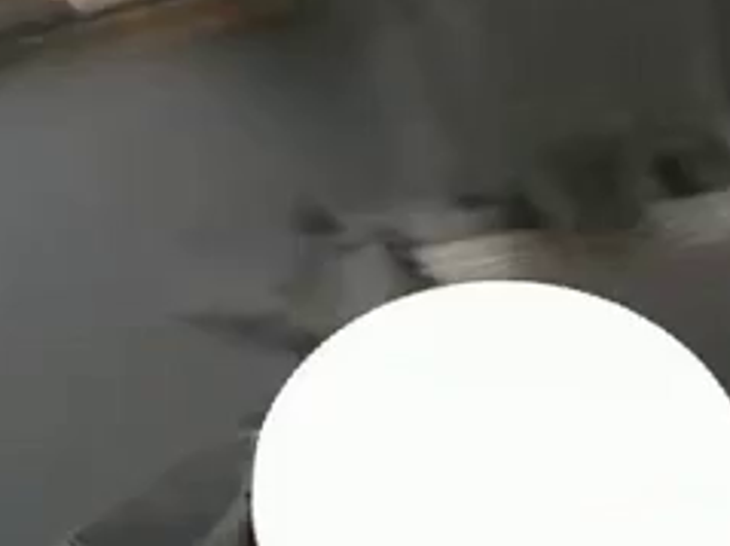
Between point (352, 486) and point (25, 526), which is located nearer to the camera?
point (352, 486)

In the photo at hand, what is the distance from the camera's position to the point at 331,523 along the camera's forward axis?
0.085 metres

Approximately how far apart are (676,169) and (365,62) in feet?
0.774

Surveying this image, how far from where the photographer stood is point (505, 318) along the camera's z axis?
97 mm

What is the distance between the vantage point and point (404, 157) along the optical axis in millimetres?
377

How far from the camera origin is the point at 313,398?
0.095 metres

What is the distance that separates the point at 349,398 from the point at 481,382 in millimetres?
13

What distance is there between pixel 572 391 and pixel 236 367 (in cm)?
25.8

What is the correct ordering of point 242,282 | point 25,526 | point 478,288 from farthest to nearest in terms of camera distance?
1. point 242,282
2. point 25,526
3. point 478,288

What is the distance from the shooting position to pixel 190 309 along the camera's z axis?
361 mm

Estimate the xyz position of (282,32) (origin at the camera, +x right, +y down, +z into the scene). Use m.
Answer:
(-0.036, -0.107, 0.445)

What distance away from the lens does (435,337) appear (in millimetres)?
97

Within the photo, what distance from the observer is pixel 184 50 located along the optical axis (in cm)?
45.6

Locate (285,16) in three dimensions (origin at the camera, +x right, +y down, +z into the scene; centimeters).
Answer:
(-3.6, -11.6, 45.2)

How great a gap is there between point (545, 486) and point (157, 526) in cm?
3.3

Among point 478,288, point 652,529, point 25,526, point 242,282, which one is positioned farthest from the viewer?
point 242,282

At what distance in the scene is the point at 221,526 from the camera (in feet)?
0.264

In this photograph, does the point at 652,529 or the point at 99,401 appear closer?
the point at 652,529

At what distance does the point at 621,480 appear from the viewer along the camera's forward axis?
0.084 m

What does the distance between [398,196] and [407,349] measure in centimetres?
27.1

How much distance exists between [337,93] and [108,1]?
13.8 centimetres

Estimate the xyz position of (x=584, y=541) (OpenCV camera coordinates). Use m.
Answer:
(0.018, 0.022, 0.081)

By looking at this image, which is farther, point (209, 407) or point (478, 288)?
point (209, 407)
